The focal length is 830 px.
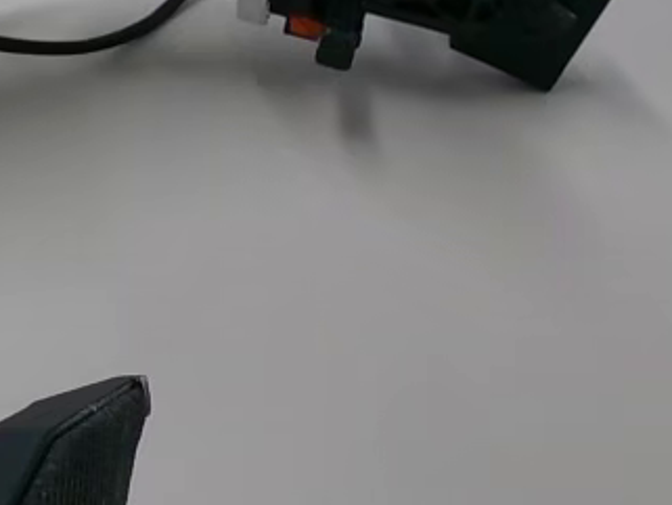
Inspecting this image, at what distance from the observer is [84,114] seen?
299 mm

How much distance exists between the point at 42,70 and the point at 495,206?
176mm

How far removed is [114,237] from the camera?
257 millimetres

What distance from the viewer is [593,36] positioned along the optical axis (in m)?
0.35

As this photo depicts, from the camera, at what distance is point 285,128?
0.30m

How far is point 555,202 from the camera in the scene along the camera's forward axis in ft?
0.90

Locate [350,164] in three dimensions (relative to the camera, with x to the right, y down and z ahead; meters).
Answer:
(0.005, -0.029, 0.284)

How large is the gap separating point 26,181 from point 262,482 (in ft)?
0.46

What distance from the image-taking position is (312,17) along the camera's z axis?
286mm

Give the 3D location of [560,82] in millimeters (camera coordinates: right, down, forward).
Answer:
(87, -65, 323)

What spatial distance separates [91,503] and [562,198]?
222 millimetres

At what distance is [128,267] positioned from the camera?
0.25m

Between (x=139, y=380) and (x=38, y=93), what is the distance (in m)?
0.23

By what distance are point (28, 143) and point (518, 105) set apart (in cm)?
17.6

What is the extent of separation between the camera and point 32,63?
319mm

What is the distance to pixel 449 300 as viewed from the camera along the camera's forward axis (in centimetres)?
24.1

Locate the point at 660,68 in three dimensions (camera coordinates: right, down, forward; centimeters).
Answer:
(13.0, -7.3, 33.5)
